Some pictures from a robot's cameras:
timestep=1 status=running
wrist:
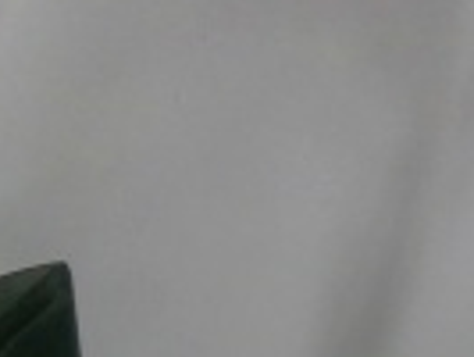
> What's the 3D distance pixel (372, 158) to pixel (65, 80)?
91 mm.
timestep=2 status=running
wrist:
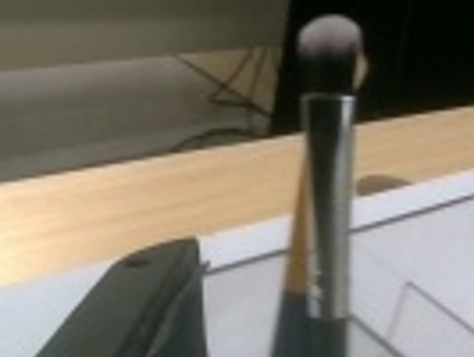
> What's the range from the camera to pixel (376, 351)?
139 mm.
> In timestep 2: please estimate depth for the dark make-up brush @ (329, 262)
137 mm.
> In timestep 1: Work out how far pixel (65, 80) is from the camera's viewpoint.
231 mm.
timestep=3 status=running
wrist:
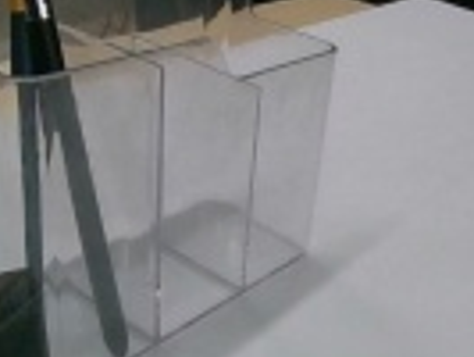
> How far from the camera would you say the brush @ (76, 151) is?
198 mm.
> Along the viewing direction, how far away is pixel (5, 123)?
187 mm.
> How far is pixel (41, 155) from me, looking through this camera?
192 mm.
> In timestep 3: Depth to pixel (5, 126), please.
188 mm.
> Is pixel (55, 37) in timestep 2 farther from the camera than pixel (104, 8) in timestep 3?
Yes.
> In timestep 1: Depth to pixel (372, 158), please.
201 mm.
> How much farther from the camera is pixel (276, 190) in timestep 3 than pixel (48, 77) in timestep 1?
42 mm.
